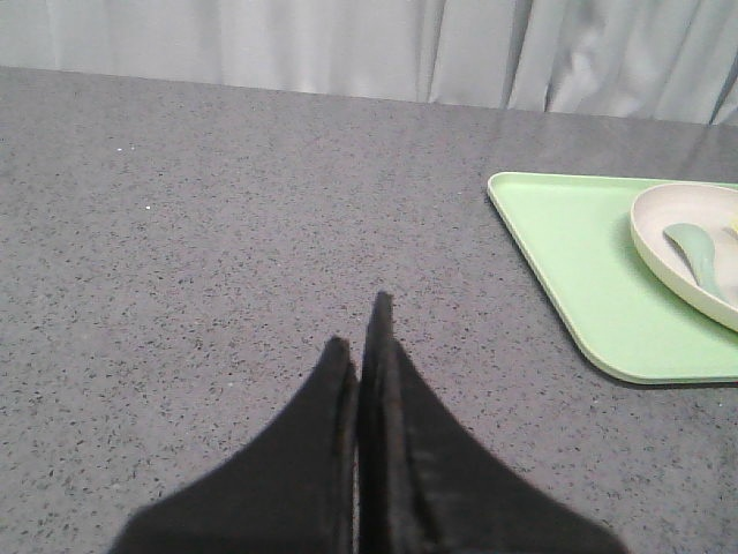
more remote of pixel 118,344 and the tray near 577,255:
The tray near 577,255.
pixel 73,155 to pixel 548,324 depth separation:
10.4 cm.
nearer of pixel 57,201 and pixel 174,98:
Pixel 57,201.
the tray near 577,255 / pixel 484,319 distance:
13.0 cm.
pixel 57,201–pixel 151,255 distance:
10.5 cm.
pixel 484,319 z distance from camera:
40.4 cm.
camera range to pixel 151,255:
41.3 cm.
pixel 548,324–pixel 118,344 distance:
28.7 cm.
